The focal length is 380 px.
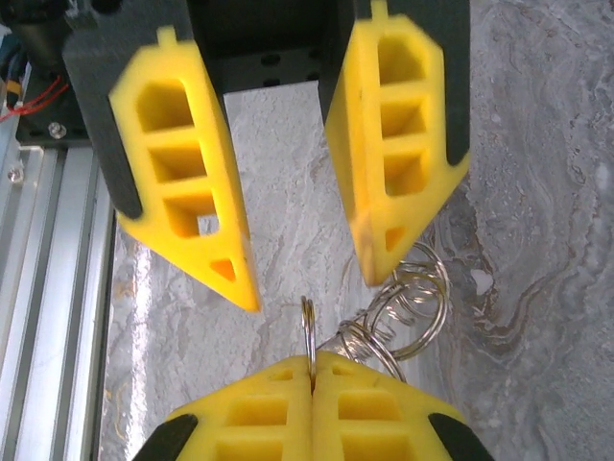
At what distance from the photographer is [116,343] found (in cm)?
26.6

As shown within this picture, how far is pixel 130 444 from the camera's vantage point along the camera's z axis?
24.1 centimetres

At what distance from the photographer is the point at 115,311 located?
274mm

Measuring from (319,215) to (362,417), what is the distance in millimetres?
252

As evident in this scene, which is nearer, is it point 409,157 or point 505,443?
point 409,157

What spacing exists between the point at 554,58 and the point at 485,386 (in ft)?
1.249

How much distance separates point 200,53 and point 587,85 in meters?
0.487

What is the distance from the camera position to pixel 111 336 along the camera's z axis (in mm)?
267

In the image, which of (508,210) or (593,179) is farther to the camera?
(593,179)

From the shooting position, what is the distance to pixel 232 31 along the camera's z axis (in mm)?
104

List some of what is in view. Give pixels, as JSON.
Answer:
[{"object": "keyring", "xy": [308, 322]}]

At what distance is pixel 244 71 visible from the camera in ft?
0.400

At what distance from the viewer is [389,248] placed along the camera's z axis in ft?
0.302

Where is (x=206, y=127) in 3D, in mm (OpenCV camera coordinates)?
(-22, -22, 79)

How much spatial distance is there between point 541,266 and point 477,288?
0.211 feet

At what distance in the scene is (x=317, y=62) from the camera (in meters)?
0.125

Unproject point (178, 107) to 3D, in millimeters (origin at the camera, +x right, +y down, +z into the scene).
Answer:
(-30, -28, 85)
